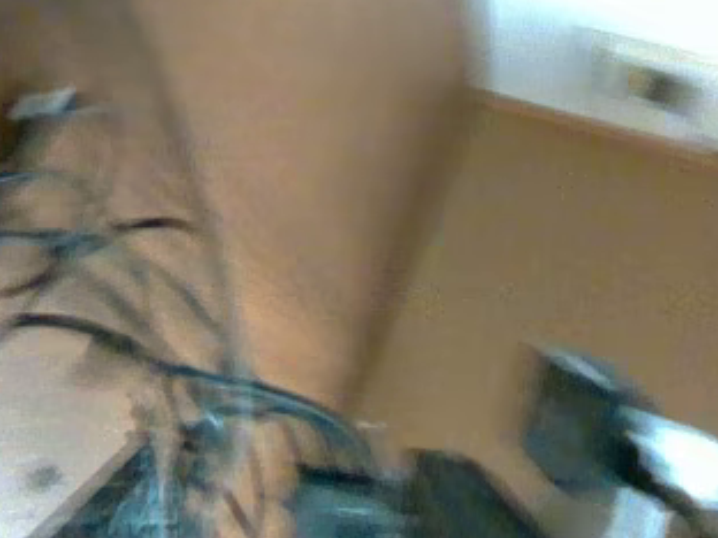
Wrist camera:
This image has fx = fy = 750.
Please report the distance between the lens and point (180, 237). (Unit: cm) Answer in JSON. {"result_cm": 39.7}
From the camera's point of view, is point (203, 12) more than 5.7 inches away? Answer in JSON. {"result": true}
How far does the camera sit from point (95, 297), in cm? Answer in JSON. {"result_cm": 34.4}
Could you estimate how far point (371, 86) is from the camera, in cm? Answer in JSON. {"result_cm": 59.1}
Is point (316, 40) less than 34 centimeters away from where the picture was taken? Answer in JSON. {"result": false}
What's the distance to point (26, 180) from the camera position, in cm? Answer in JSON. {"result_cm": 27.1}
